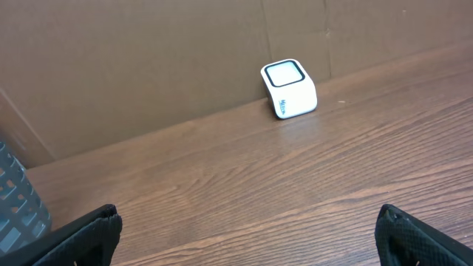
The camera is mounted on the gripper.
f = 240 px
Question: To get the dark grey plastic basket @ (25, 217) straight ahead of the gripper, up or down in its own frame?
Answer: You'd move down.

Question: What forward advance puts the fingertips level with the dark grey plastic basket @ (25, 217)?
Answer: 151 millimetres more.

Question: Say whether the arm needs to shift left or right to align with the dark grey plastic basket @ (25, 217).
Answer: Should be left.

